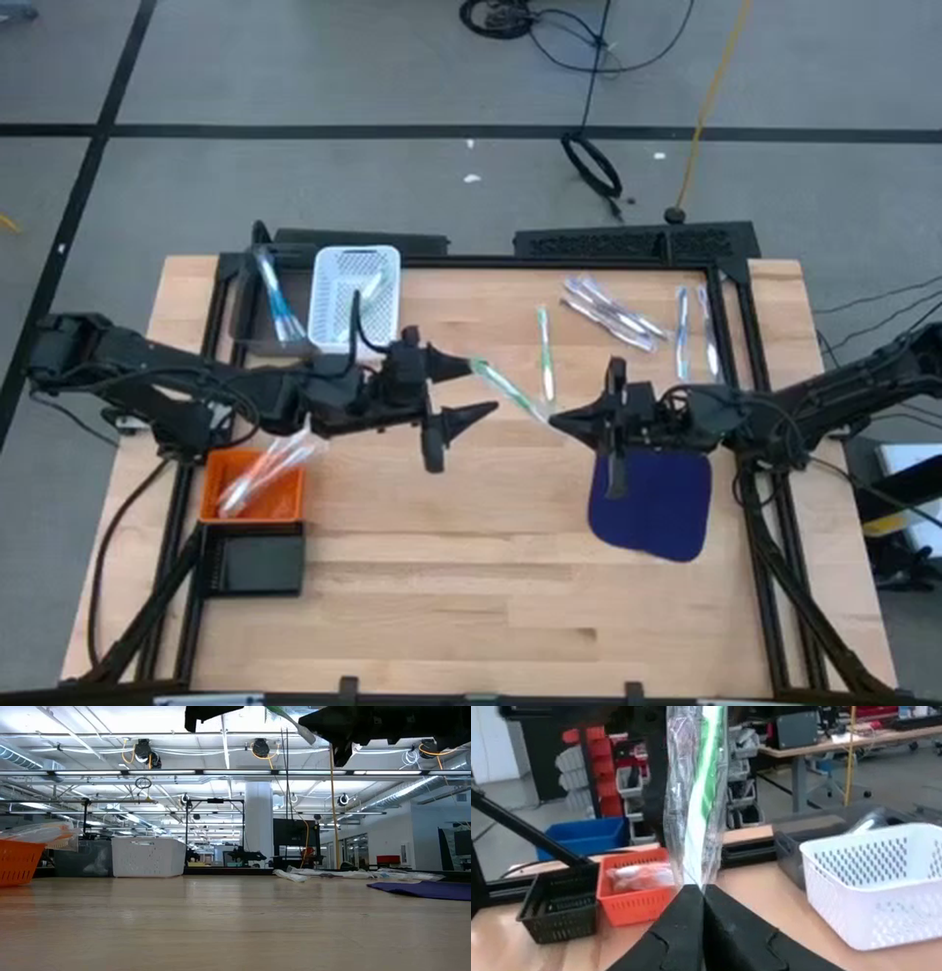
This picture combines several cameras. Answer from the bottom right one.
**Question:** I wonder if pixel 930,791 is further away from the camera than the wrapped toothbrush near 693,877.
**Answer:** Yes

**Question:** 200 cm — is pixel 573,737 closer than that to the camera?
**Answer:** No

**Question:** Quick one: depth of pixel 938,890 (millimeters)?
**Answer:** About 423 mm from the camera.

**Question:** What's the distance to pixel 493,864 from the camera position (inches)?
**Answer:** About 111.4 in.

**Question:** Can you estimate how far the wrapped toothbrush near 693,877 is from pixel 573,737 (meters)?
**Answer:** They're about 2.739 m apart.

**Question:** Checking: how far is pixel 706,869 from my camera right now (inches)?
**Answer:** Around 4.4 in.

